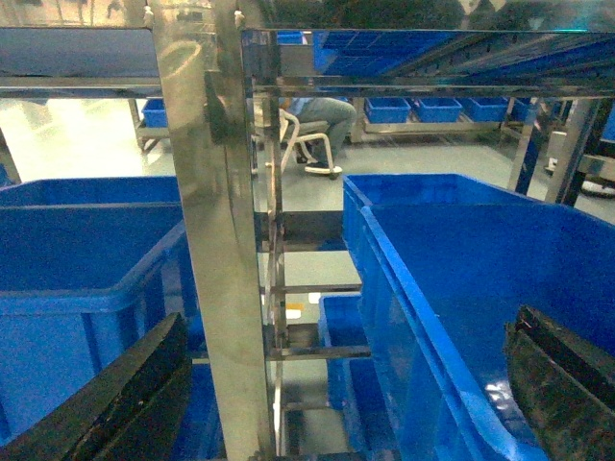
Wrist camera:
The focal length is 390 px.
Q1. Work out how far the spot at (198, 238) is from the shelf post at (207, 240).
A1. 0.5 centimeters

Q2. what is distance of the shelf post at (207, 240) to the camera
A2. 21.7 centimeters

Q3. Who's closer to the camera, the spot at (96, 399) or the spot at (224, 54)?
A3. the spot at (96, 399)

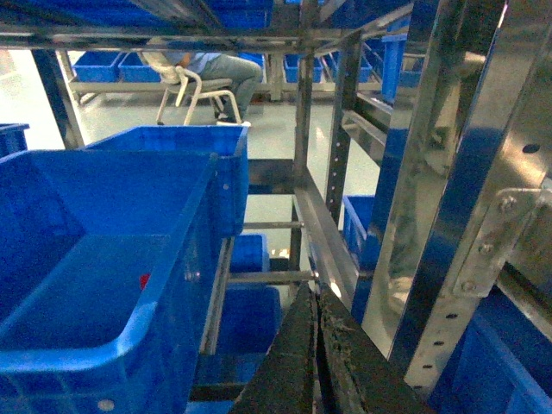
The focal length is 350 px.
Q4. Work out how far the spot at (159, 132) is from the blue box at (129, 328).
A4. 88.2 centimeters

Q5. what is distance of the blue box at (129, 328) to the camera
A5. 22.3 centimeters

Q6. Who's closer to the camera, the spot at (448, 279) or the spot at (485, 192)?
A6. the spot at (485, 192)

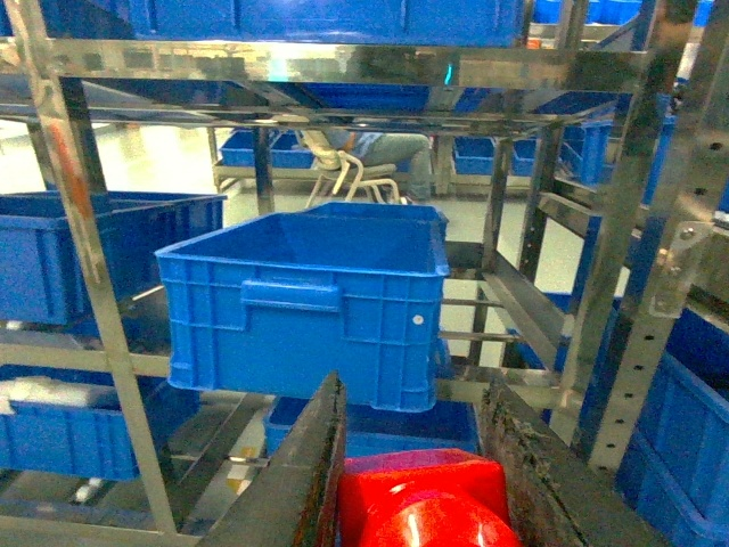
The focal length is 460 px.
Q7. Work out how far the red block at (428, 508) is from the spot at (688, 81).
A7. 60.6 centimeters

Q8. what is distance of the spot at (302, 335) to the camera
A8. 51.0 centimeters

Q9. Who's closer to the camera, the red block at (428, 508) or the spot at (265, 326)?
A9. the red block at (428, 508)

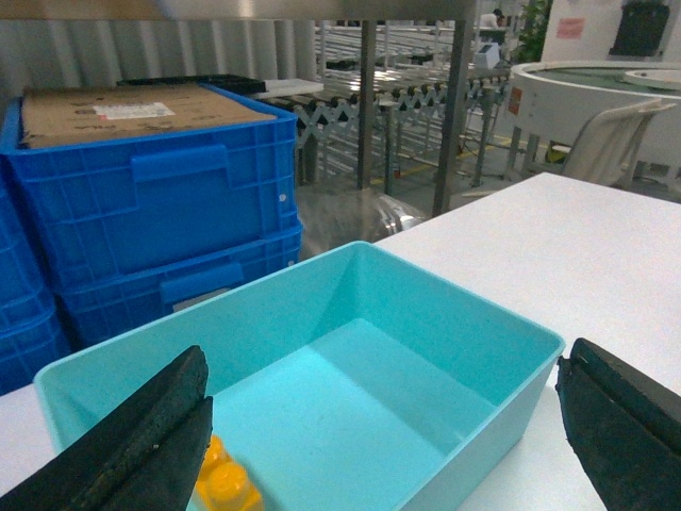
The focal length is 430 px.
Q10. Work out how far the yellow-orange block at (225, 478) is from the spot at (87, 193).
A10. 33.9 centimeters

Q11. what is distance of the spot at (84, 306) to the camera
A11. 49.2 centimeters

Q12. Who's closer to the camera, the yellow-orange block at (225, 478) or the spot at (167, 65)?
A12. the yellow-orange block at (225, 478)

